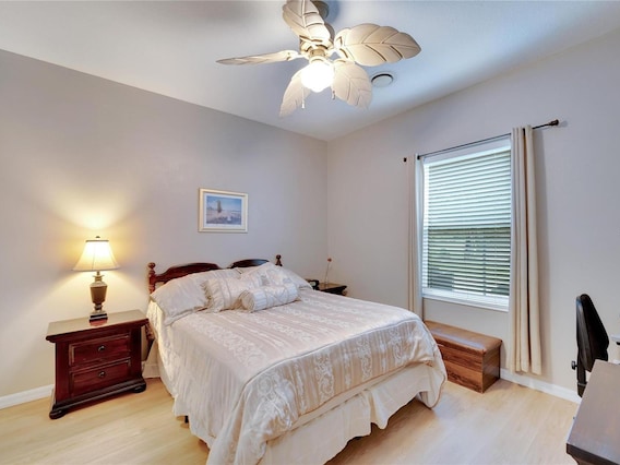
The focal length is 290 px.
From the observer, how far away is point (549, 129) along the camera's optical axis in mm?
2420

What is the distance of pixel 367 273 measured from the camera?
391cm

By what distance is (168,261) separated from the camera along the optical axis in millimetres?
3024

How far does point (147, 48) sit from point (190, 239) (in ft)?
5.81

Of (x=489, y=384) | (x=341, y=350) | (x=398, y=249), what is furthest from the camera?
(x=398, y=249)

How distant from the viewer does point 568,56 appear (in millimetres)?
2336

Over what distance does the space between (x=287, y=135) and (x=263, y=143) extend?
1.40 feet

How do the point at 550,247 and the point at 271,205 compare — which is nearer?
the point at 550,247

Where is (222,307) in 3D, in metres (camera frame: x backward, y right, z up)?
(-2.46, -0.75, -0.64)

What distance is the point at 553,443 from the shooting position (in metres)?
1.84

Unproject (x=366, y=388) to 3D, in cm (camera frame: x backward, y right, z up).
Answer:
(-185, 36, -100)

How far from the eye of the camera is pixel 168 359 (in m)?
2.24

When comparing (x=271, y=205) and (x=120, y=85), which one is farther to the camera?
(x=271, y=205)

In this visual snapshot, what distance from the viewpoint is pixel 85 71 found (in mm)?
2575

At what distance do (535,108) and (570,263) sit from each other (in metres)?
1.34

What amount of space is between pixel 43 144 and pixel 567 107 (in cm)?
433

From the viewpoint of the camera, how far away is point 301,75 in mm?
1808

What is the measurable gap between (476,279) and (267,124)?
306 cm

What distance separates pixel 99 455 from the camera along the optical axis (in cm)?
175

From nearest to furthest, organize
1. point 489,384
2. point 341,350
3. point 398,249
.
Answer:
point 341,350
point 489,384
point 398,249

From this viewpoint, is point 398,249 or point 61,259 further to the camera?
point 398,249

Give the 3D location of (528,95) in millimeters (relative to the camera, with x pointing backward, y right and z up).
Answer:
(-2527, 1910, 1197)

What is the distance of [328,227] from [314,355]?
303cm
